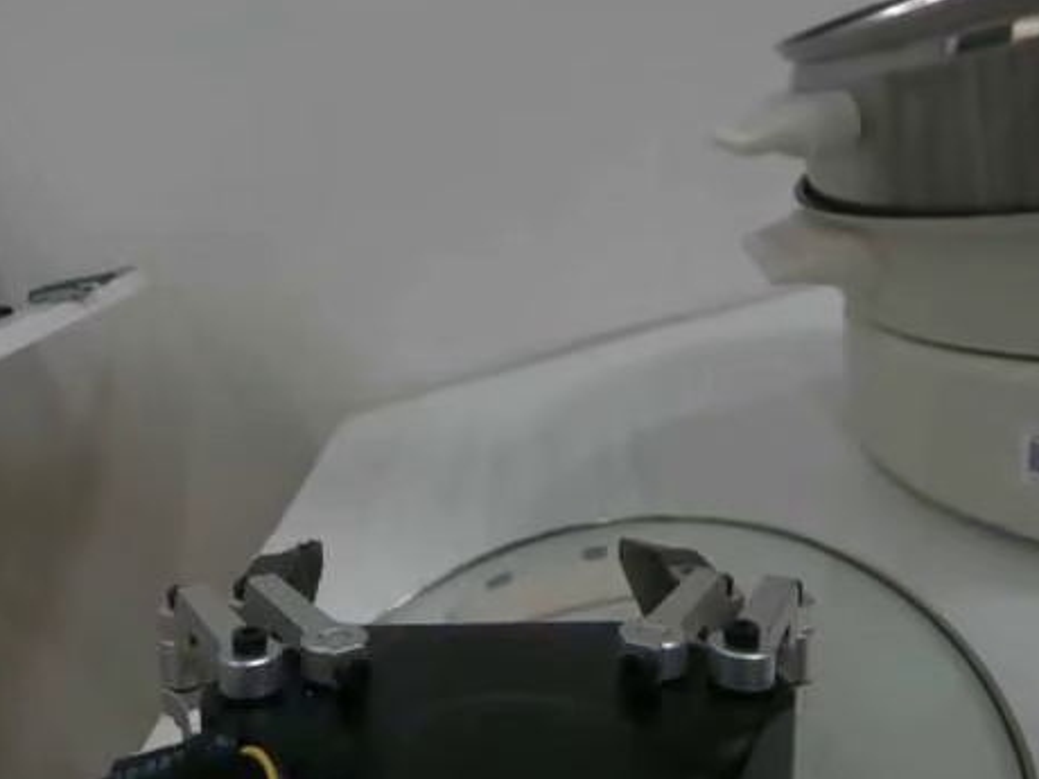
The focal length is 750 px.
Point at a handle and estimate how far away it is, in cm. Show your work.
Location: (800, 125)
Endpoints: (718, 130), (861, 122)
Apparent size = √((861 - 718)² + (130 - 122)²) = 143 px
Physical size ≈ 6.1 cm
Distance from the camera = focal length × physical size / apparent size = 750 × 6.1 / 143 = 32.0 cm
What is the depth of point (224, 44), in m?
0.680
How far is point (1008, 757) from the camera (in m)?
0.225
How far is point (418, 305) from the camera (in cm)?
73.3
